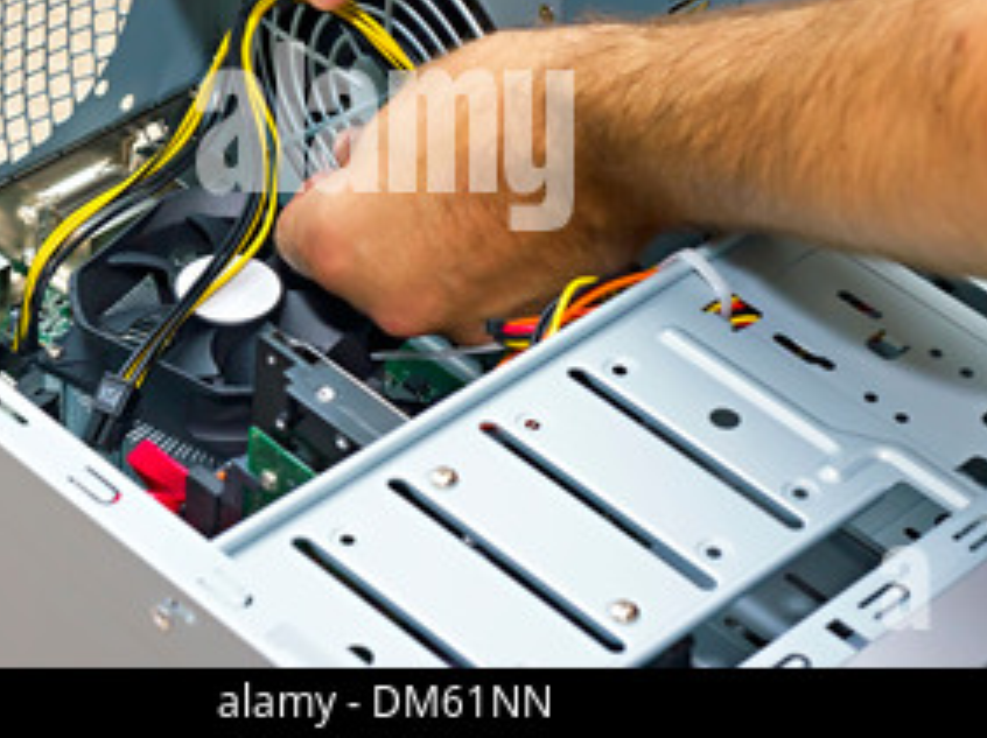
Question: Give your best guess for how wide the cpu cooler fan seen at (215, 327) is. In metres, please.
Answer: 0.10 metres.

